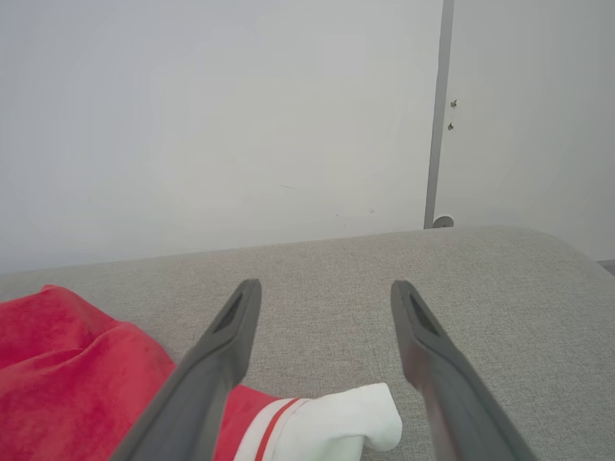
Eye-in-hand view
[INFO] the pale wall at pixel column 161, row 125 distance to camera: 0.524 m
[INFO] spatial distance the pale wall at pixel column 161, row 125 to the spot at pixel column 538, row 68: 0.642 m
[INFO] the spot at pixel column 210, row 211 to the spot at pixel column 384, row 208 straight line: 0.314 m
[INFO] true distance the spot at pixel column 21, row 231 to the spot at pixel column 130, row 167: 0.249 m
[INFO] measured distance the spot at pixel column 609, row 43 to the spot at pixel column 266, row 435: 0.783 m
[INFO] camera depth of the spot at pixel column 384, row 208: 0.607 m
[INFO] the spot at pixel column 538, row 68 depth (from camera): 0.551 m
